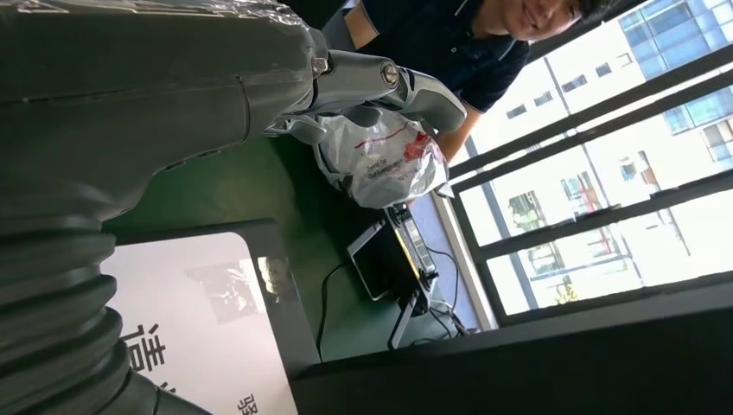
(1) Camera-to-pixel (653,271) range?
Solution: approx. 2.42 metres
(2) How far does the camera sit from pixel (634,318)?
Solution: approx. 0.19 metres
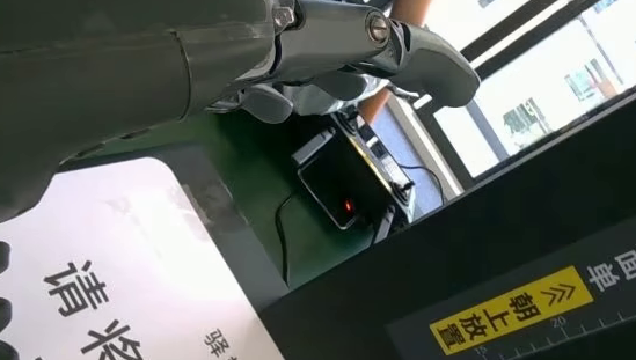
(3) Camera-to-pixel (635,9) range?
Solution: approx. 2.52 metres
(4) How far does the camera sit from pixel (299,243)?
Solution: approx. 0.50 metres
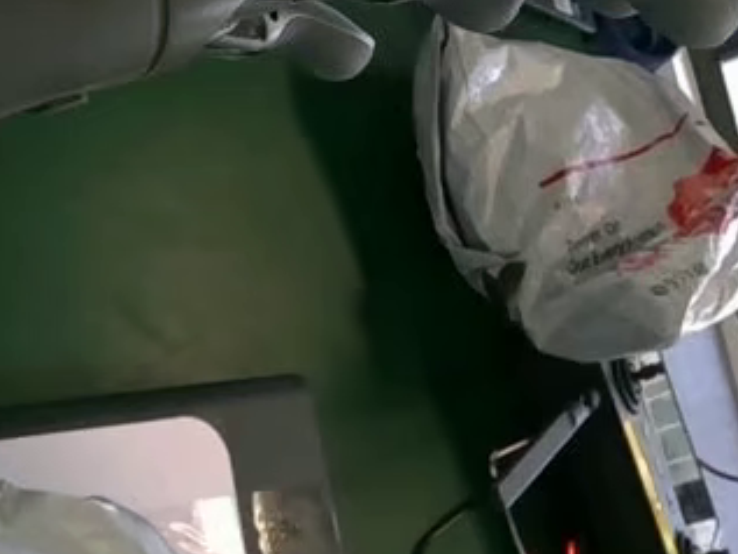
(5) Camera-to-pixel (413,334) range?
Solution: approx. 0.49 metres
(6) How far does the camera sit from pixel (385,341)?
Solution: approx. 0.47 metres
